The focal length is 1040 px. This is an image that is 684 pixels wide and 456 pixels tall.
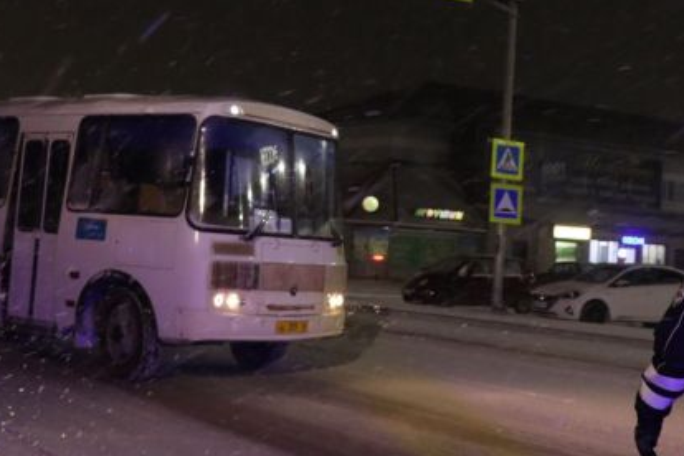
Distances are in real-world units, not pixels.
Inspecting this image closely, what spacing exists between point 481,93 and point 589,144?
18.5 ft

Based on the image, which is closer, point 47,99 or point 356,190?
point 47,99

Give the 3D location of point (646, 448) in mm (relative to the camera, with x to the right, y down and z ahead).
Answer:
(1000, 724, 3399)

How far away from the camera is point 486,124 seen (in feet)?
147

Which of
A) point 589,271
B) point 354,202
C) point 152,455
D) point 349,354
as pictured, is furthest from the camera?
point 354,202

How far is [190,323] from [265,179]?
168 cm

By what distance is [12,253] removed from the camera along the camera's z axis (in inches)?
481

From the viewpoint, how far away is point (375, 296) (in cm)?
3090

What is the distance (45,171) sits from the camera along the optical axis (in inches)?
473

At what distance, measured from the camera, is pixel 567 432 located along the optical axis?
861cm

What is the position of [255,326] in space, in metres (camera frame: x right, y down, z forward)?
(-0.86, 0.97, 10.53)

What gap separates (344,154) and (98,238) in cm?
3571

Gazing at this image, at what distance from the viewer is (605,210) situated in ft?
155

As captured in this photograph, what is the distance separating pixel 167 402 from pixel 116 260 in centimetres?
200

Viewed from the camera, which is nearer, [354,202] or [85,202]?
[85,202]

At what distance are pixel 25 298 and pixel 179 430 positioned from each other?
4534mm

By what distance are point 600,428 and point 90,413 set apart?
13.9 feet

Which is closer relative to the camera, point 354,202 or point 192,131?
point 192,131

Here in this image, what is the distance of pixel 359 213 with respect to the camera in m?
42.6

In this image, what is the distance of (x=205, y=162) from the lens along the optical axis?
1044 cm

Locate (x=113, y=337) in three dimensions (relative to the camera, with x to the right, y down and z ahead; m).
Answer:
(-2.35, 1.13, 11.02)

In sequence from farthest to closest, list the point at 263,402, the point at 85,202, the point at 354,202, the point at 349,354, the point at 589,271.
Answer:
the point at 354,202 → the point at 589,271 → the point at 349,354 → the point at 85,202 → the point at 263,402

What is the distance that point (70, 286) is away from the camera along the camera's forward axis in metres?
11.4
